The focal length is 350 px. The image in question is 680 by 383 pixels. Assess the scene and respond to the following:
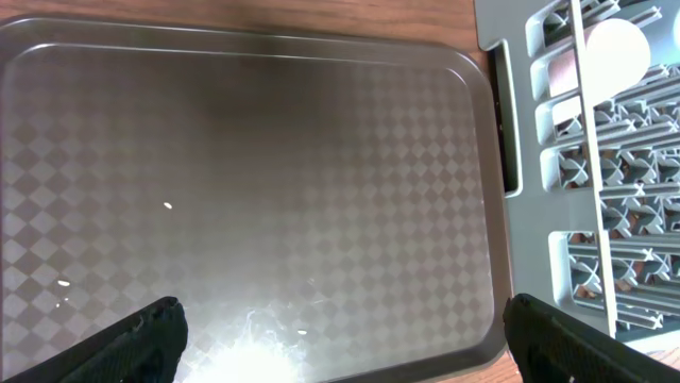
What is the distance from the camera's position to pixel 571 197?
0.973ft

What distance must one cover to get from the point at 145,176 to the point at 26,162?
0.07 metres

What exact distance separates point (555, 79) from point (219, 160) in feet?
0.96

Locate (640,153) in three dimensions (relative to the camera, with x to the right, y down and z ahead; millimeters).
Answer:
(343, -44, 394)

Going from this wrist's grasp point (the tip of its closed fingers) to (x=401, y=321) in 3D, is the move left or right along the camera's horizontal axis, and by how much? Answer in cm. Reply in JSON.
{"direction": "right", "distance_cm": 5.2}

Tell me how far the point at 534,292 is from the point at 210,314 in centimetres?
29.8

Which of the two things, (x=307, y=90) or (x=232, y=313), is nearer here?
(x=232, y=313)

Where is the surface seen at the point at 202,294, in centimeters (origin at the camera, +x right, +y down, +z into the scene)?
(-10.5, 7.6, 25.6)

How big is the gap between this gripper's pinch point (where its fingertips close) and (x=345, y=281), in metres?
0.20

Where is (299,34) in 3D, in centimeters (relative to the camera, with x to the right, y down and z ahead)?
(-3.8, -13.7, 30.1)

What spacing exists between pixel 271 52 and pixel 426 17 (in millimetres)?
162

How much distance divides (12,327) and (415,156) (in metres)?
0.32

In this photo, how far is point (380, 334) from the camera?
29.5 centimetres

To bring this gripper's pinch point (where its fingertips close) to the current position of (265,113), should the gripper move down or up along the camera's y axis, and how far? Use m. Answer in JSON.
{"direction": "up", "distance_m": 0.098}

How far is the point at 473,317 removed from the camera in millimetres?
325

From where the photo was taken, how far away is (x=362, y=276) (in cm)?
29.5

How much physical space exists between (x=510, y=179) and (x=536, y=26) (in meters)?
0.14

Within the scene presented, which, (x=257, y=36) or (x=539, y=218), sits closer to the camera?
(x=257, y=36)

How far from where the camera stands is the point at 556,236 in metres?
0.31

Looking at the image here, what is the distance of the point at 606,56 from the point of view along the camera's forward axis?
0.27 meters

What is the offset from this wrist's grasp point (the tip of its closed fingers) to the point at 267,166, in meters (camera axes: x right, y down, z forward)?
(-0.060, -0.054, 0.184)

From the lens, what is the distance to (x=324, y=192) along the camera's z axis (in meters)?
0.29

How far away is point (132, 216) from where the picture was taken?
0.812 ft

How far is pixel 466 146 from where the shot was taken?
34.1 cm

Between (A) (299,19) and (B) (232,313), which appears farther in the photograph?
(A) (299,19)
